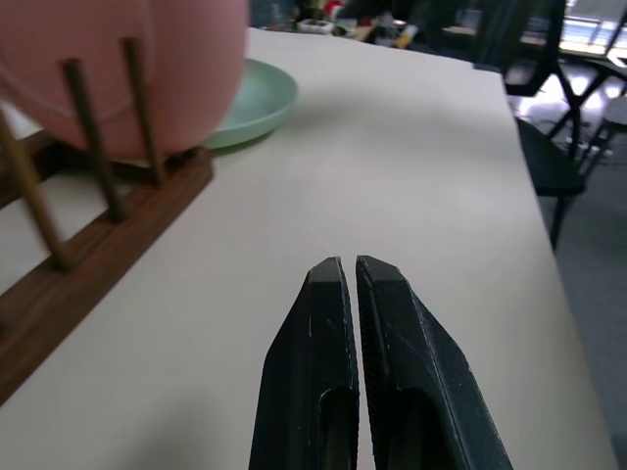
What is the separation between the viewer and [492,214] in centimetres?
26.7

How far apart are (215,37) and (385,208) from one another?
14.5cm

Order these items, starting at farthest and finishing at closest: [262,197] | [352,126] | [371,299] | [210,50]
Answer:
[352,126], [262,197], [210,50], [371,299]

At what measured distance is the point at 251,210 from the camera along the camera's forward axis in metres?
0.250

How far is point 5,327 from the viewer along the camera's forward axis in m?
0.151

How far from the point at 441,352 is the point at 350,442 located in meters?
0.021

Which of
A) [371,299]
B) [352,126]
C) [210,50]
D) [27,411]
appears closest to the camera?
[371,299]

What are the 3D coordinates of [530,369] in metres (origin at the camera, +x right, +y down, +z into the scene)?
(0.100, 0.061, 0.175)

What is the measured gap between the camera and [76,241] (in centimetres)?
18.8

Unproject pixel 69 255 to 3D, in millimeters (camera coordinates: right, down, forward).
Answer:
(-112, 8, 176)

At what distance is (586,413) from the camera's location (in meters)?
0.161

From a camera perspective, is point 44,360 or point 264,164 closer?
point 44,360

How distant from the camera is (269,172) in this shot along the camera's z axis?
0.286 metres

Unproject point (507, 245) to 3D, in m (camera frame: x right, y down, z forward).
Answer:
(0.123, 0.005, 0.243)

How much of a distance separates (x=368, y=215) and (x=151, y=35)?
0.158 m

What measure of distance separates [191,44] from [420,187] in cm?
17.9

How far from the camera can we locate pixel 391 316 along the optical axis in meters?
0.071

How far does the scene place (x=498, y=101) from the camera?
0.444 metres

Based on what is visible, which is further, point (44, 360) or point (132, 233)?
point (132, 233)

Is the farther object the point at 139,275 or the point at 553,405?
the point at 139,275

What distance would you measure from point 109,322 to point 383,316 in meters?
0.153

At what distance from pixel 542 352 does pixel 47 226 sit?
0.768ft

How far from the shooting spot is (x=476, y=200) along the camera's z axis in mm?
279
